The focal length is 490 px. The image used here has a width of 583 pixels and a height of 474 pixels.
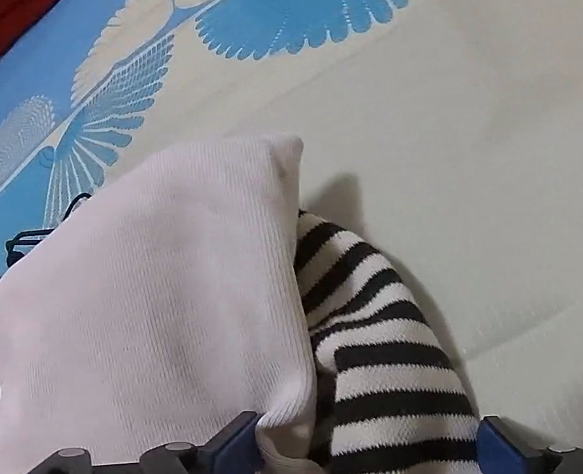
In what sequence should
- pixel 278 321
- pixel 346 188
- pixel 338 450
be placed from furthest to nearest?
pixel 346 188
pixel 278 321
pixel 338 450

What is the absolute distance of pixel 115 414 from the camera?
0.16 metres

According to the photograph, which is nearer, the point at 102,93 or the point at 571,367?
the point at 571,367

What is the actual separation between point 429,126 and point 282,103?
0.09 m

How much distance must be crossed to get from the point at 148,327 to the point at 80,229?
0.06 meters

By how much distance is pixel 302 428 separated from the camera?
14.5 cm

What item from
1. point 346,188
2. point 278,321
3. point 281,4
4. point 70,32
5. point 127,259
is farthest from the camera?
point 70,32

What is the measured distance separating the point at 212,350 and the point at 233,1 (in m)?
0.31

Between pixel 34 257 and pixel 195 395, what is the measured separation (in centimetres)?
11.0

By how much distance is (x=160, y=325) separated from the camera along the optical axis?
0.17m

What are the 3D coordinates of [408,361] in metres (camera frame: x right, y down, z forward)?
(0.035, 0.038, 0.143)

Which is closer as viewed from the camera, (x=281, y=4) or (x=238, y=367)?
(x=238, y=367)

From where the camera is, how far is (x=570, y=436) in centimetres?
13.8

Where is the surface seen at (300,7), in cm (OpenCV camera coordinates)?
(0.1, -16.3, 32.2)

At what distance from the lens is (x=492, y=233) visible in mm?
186

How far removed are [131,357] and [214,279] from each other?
0.04 meters

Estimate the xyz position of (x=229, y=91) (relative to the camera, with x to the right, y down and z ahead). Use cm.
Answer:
(-4.3, -9.6, 31.3)

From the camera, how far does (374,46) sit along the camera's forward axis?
0.875 ft

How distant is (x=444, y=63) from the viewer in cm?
23.7

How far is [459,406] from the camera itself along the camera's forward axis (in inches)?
5.41

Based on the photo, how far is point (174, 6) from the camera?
0.43 m

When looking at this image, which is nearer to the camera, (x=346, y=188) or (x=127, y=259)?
(x=127, y=259)

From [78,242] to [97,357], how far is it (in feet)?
0.17
